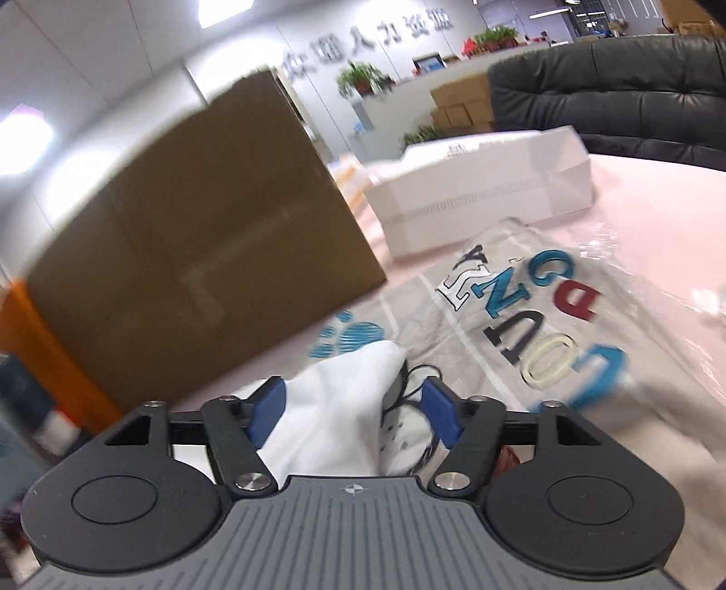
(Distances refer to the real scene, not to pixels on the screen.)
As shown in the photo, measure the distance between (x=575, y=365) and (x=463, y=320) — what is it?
0.100 m

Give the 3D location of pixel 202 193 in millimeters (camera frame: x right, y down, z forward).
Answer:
(-155, -114, 316)

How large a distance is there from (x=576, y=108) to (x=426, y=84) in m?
1.760

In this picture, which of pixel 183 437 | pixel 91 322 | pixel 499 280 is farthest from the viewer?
pixel 91 322

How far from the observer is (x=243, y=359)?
40.5 centimetres

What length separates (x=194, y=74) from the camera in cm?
288.8

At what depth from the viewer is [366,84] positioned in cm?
242.6

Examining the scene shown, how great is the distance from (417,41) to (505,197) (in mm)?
4764

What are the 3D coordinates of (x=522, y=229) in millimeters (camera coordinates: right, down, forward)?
(157, -67, 279)

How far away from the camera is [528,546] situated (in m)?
0.038

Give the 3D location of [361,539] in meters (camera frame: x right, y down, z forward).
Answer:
(0.002, 0.037, 0.044)

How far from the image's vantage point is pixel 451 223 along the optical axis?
1.278 ft

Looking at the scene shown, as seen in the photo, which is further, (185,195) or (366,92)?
(366,92)

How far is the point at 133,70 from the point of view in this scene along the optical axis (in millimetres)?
2269

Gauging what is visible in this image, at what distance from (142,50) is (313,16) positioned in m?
2.166

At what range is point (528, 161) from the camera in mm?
318

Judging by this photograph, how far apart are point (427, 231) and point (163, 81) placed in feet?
13.208

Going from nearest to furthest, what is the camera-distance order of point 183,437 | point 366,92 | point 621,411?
1. point 183,437
2. point 621,411
3. point 366,92

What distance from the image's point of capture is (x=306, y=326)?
1.328 feet

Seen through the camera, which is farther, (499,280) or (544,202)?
(544,202)

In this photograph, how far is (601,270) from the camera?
0.170 metres

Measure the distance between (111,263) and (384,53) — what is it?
14.881ft
